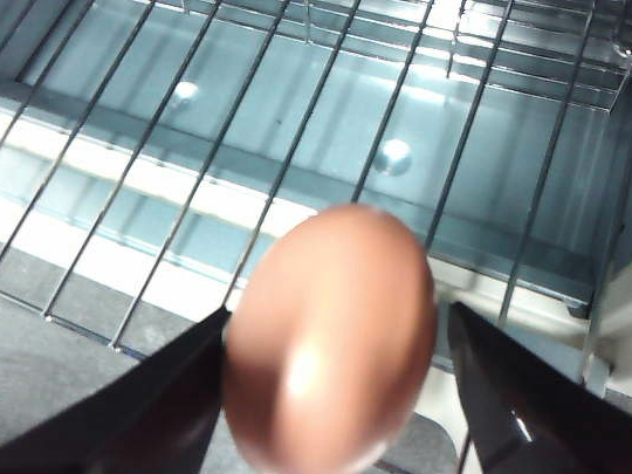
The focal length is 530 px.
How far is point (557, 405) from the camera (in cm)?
7.8
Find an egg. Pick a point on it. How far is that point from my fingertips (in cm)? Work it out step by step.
Where the fingertips would meet: at (343, 321), depth ≈ 12.3 cm
Egg: at (331, 331), depth ≈ 9.4 cm
Ahead = object depth − fingertip depth = 9.4 − 12.3 = -2.9 cm
Right of the fingertips ≈ -0.2 cm
Down from the fingertips ≈ -0.5 cm
Distance = √(ahead² + right² + down²) = √((-2.9)² + (-0.2)² + (-0.5)²) = 2.9 cm
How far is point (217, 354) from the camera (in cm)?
10.6
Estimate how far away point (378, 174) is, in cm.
21.4
